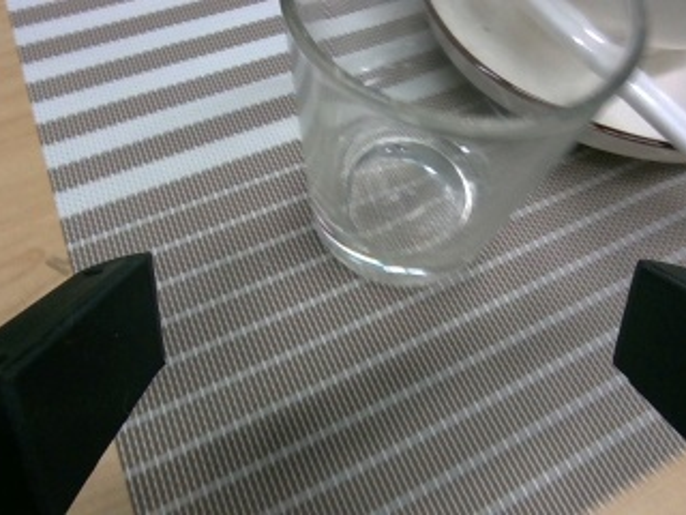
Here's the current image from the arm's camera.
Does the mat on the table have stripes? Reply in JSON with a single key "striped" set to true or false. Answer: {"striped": true}
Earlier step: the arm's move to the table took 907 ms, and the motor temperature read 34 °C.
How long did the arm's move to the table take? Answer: 907 ms
Which one is closer up, the surface at (142, 209) or the surface at (620, 471)? Answer: surface at (620, 471)
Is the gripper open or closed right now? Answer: The gripper is open.
Tell which is farther away: the surface at (88, 286) or the surface at (541, 207). Answer: surface at (541, 207)
whats closer to the camera the surface at (254, 471) or the surface at (71, 254) Answer: surface at (254, 471)
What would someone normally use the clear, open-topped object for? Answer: It is normally used for holding a drink.
distance from camera to the striped placemat located at (320, 395)? [cm] Digits only. Answer: 13.9
